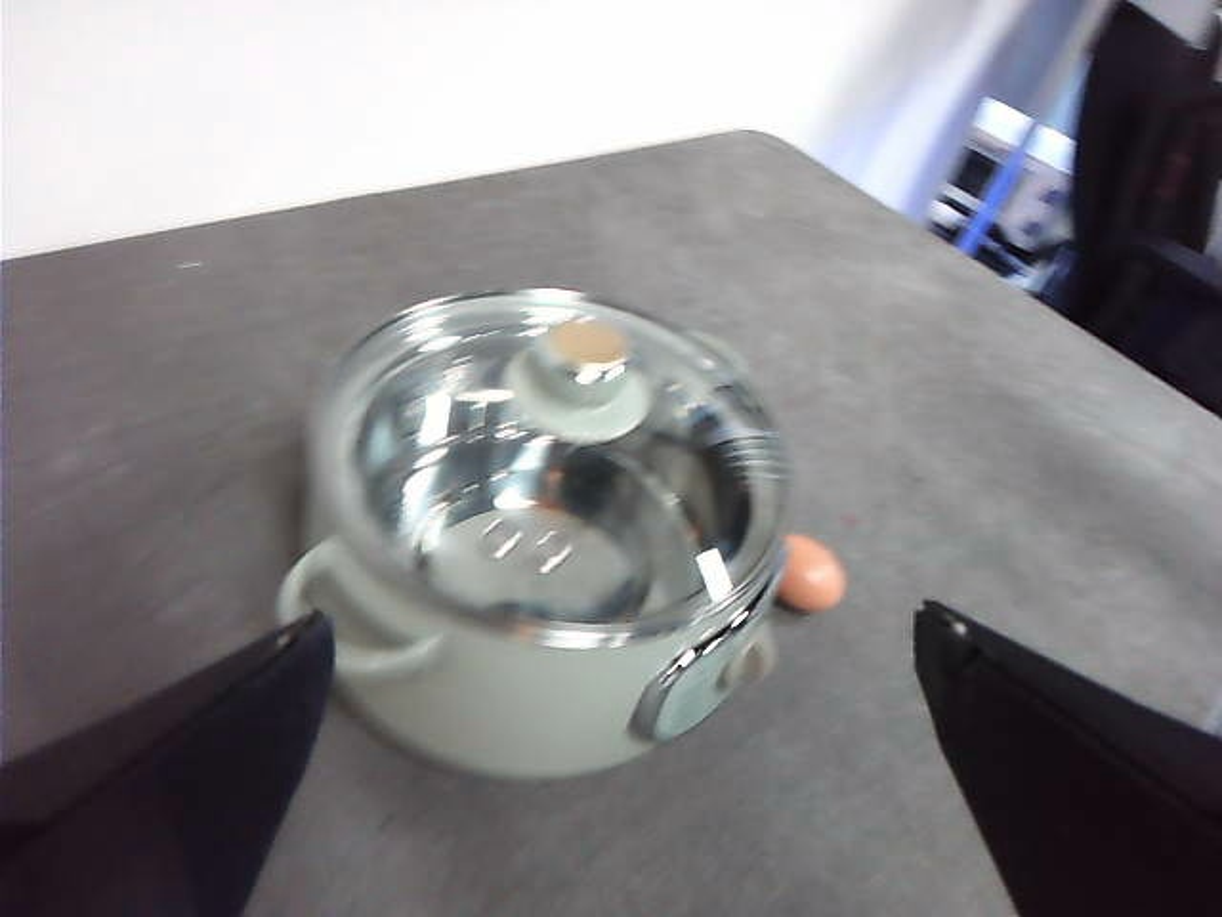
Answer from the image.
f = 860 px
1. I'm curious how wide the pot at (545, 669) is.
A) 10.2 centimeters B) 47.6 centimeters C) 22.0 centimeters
C) 22.0 centimeters
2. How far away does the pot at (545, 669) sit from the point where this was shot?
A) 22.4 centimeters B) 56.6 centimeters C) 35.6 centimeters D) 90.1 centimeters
C) 35.6 centimeters
